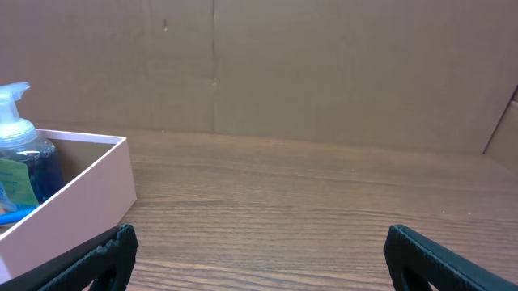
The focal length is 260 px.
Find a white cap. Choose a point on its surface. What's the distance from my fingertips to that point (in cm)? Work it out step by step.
Where the fingertips would meet: at (256, 240), depth ≈ 9.5 cm
White cap: at (19, 134), depth ≈ 29.7 cm
Forward = object depth - fingertip depth = 29.7 - 9.5 = 20.2 cm
Right of the fingertips ≈ -27.1 cm
Down from the fingertips ≈ -4.6 cm
Distance = √(forward² + right² + down²) = √(20.2² + (-27.1)² + (-4.6)²) = 34.1 cm
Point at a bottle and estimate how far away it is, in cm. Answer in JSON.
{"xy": [31, 178], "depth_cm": 30.8}
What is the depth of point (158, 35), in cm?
54.2
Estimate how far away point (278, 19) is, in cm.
52.2
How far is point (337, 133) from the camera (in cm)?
62.7
